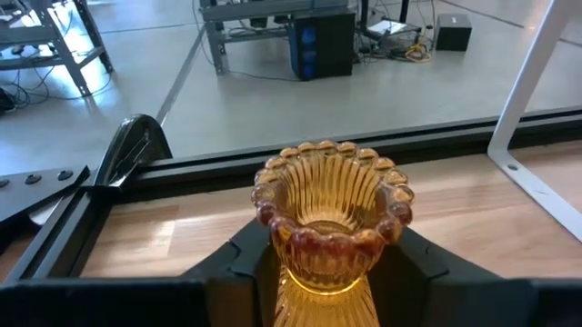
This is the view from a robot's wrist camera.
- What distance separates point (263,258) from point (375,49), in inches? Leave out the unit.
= 122.3
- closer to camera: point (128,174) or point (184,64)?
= point (128,174)
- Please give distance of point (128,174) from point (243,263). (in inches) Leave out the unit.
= 6.5
